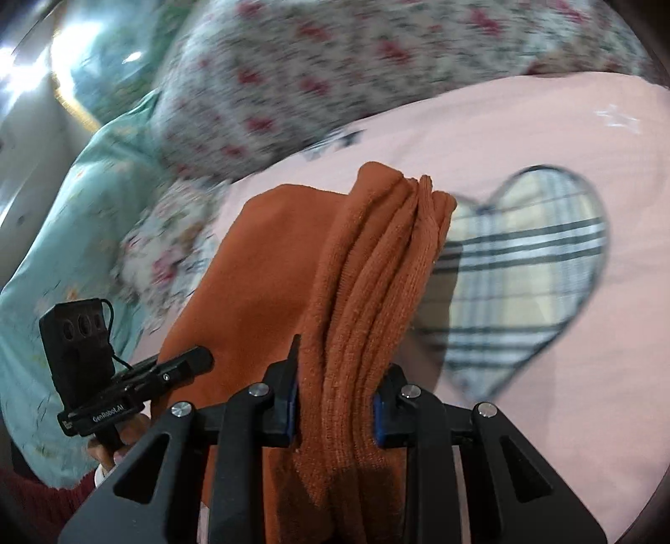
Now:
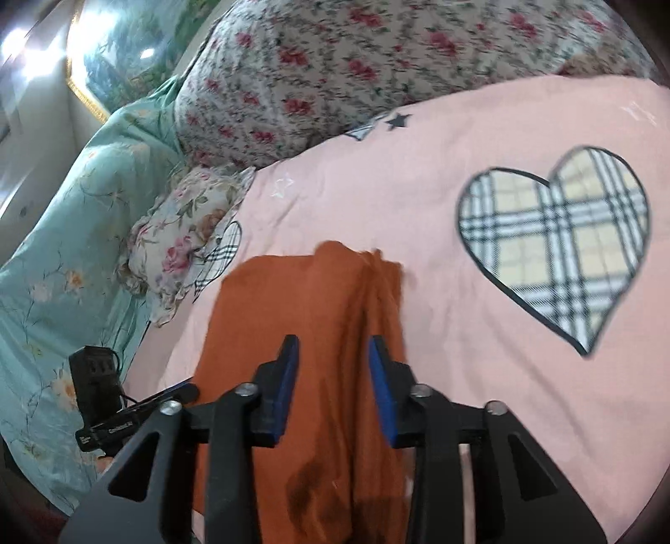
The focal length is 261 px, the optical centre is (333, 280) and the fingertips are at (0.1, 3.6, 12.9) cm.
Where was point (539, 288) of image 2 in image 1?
[453, 333]
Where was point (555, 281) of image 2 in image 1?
[470, 327]
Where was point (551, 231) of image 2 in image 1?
[478, 268]
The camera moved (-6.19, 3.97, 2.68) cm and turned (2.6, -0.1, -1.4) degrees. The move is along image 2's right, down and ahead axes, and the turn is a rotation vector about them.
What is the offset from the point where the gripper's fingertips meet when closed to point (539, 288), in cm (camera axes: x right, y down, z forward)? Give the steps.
Match in image 1: (453, 333)
Lens distortion: too large to triangulate
Estimated depth ~ 13.9 cm
Right of the camera ~ 14.4 cm
Down from the camera ~ 0.6 cm
From the fingertips = (right, down, depth) - fingertips = (14.4, 0.6, 13.9) - (0.1, 3.6, 12.9) = (14.3, -3.0, 1.0) cm
Would closing now pinch that exact spot? no
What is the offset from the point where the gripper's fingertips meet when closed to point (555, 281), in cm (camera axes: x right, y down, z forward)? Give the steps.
Match in image 1: (470, 327)
Lens distortion: too large to triangulate
Estimated depth ~ 13.1 cm
Right of the camera ~ 15.4 cm
Down from the camera ~ 0.1 cm
From the fingertips = (right, down, depth) - fingertips = (15.4, 0.1, 13.1) - (0.1, 3.6, 12.9) = (15.3, -3.5, 0.2) cm
Would closing now pinch that exact spot? no
